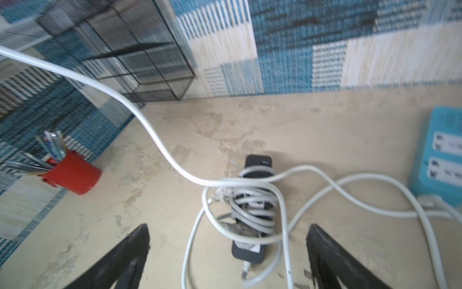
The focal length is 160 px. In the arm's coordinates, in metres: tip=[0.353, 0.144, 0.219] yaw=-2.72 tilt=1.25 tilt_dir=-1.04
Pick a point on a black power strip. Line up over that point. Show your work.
Black power strip: pixel (257, 160)
Going straight down, the gripper lands at: (277, 281)
Gap right in the picture ≈ 0.004 m
Gap up in the picture ≈ 0.161 m
Picture right, in the arm's axes = (cos(yaw), sin(yaw)) = (cos(-2.72), sin(-2.72)) = (-0.912, -0.409)
Picture up, in the arm's axes = (-sin(yaw), cos(yaw)) = (0.409, -0.912)
Move = gap right · picture right + gap up · picture up = 0.004 · (-0.912, -0.409) + 0.161 · (0.409, -0.912) = (0.062, -0.148) m
New position = tip + move = (0.353, 0.144) + (0.062, -0.148) = (0.415, -0.004) m
Length of the move = √(0.062² + (-0.148)²) = 0.160 m
Lined up to begin with (within 0.02 m)? 0.160 ≥ 0.02, so no
